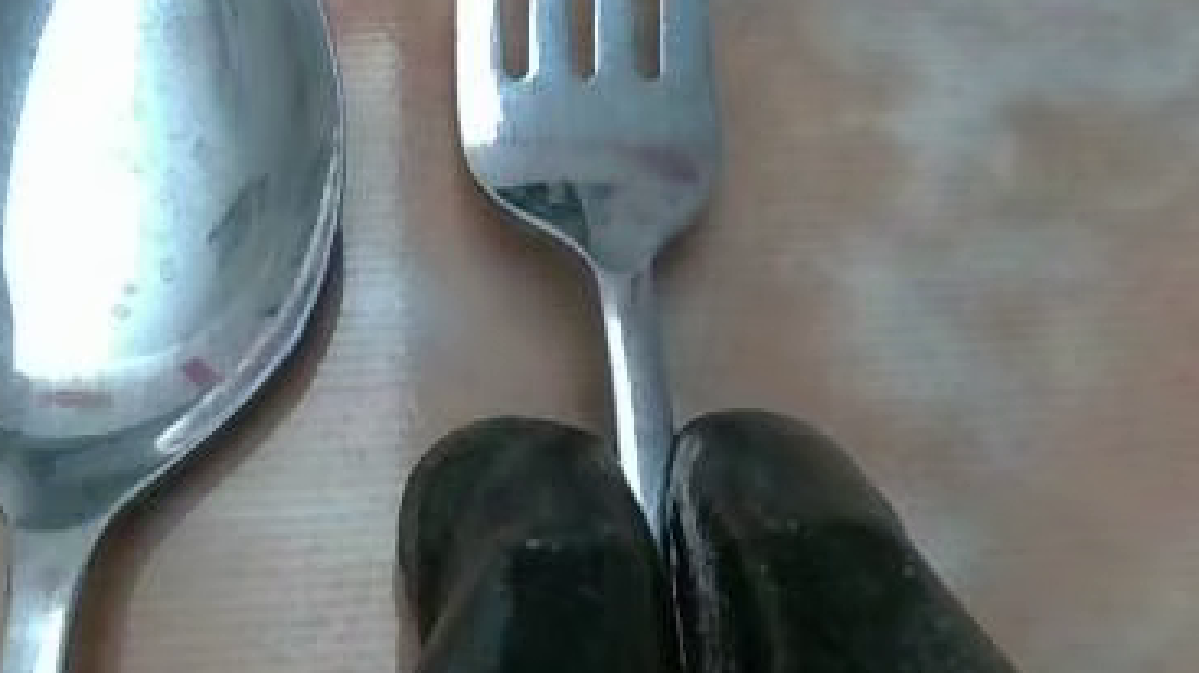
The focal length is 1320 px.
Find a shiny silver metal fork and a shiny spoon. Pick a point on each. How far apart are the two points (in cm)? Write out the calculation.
Shiny silver metal fork: pixel (602, 158), depth ≈ 12.2 cm
Shiny spoon: pixel (96, 171), depth ≈ 12.3 cm
Gap in the image plane ≈ 4.7 cm
Depth gap = 12.3 - 12.2 = 0.1 cm
Total distance = √(gap in the image plane² + depth gap²) = √(4.7² + 0.1²) = 4.7 cm
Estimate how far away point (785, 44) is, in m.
0.14
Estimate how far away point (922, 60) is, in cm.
14.2
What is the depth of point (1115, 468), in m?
0.12
